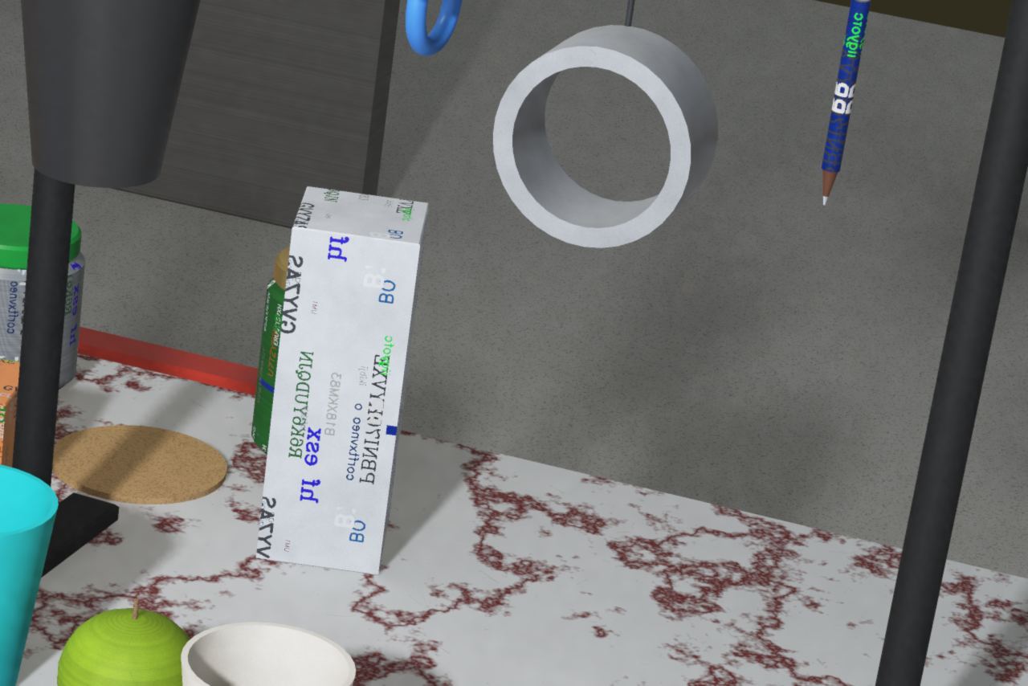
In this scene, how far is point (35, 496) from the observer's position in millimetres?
1395

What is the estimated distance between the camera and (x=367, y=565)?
5.148 feet

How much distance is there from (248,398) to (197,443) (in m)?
0.093

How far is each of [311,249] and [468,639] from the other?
22.6 cm

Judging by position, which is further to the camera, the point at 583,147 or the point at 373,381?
the point at 583,147

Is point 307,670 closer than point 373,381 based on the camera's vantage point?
Yes

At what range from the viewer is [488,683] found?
1.470 metres

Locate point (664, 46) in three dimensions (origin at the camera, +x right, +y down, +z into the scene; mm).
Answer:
(70, -137, 1300)

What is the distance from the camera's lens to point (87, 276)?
12.342 feet

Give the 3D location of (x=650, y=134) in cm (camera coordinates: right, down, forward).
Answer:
(23.1, -35.2, 474.2)

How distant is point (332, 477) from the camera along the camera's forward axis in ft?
5.088

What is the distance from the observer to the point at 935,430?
1.311m

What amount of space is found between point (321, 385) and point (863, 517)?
6.247ft

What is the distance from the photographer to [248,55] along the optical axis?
398.2cm

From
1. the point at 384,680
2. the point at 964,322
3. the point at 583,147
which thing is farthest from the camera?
the point at 583,147

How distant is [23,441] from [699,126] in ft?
1.397

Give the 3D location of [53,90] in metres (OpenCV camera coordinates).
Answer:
(-0.221, -0.121, 1.347)

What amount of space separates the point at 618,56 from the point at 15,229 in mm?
579

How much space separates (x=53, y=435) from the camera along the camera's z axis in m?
1.492

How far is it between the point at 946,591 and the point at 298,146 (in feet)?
8.058

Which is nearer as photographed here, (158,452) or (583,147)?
(158,452)

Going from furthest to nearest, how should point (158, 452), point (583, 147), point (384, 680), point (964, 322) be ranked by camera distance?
1. point (583, 147)
2. point (158, 452)
3. point (384, 680)
4. point (964, 322)

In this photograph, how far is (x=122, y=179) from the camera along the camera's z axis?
1.368 meters
